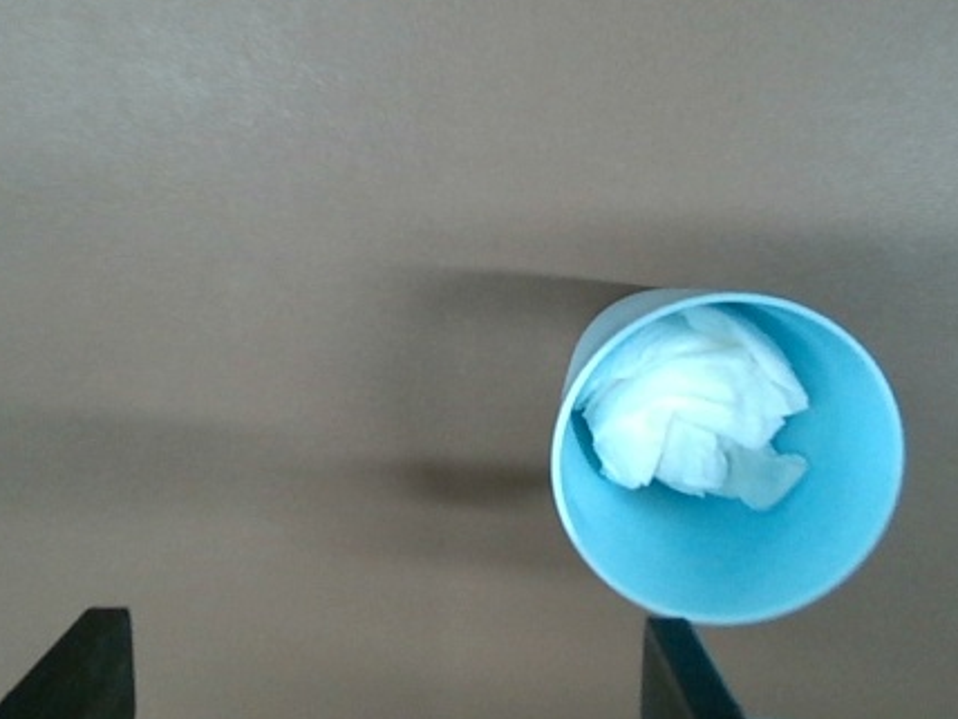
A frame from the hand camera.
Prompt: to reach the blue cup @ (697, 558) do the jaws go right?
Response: Yes

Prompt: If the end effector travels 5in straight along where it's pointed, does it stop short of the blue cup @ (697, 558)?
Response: No

